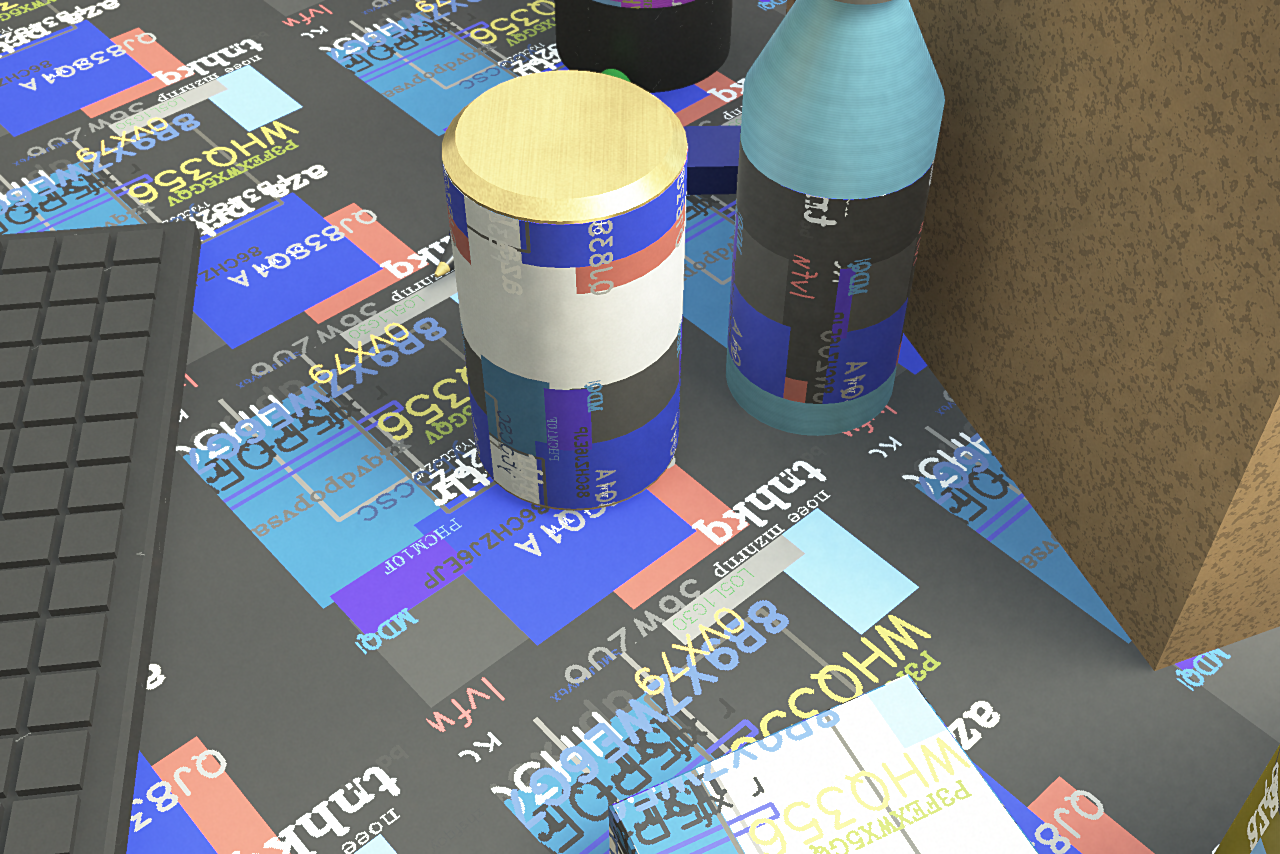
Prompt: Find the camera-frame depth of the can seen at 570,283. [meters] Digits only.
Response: 0.389

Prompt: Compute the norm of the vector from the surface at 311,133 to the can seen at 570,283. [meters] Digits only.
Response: 0.252

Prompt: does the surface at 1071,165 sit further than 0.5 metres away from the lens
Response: nope

